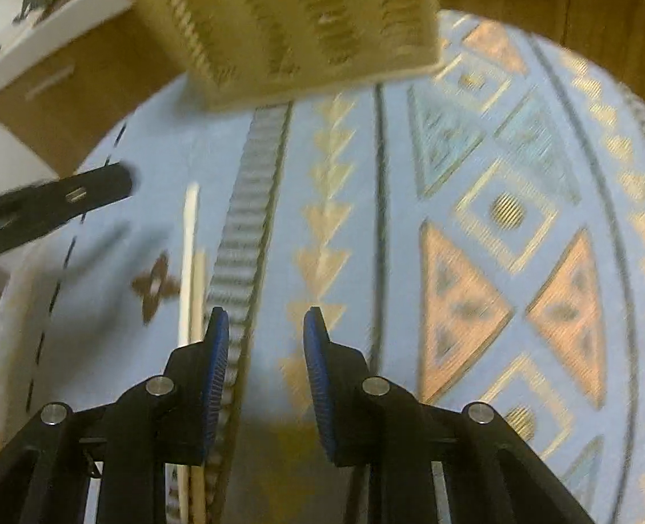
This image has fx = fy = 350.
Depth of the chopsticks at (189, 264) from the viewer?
About 19.1 cm.
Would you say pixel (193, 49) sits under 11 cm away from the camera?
No.
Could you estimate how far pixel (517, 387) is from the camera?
About 12.9 cm.
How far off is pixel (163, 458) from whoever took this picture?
About 6.3 cm.
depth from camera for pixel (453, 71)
About 20.6 cm.
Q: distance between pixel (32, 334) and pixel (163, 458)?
About 23.7 cm.
